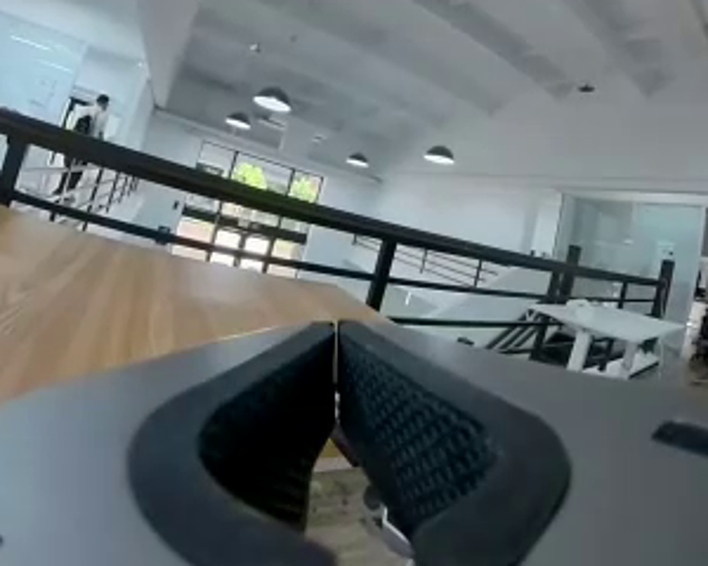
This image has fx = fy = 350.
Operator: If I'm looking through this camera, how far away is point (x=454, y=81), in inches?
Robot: Approximately 207.0 inches.
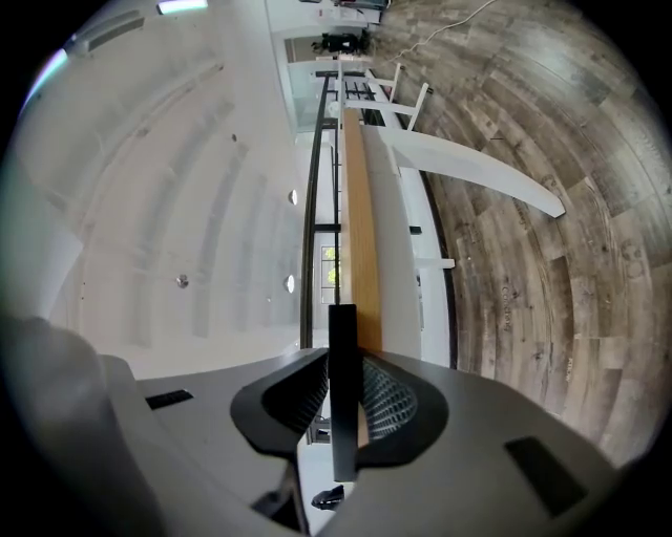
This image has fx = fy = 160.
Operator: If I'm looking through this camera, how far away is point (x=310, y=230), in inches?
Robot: Approximately 44.8 inches.
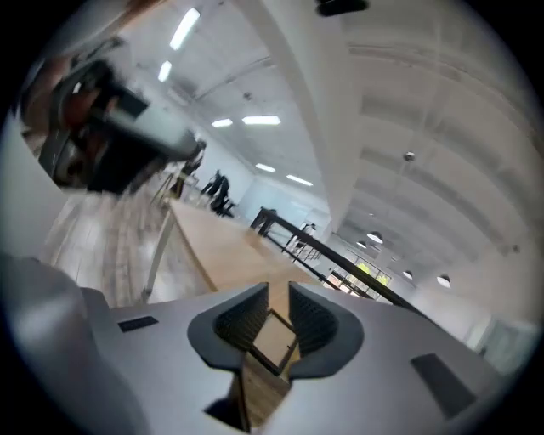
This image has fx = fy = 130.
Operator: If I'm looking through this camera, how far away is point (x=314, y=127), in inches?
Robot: Approximately 53.9 inches.
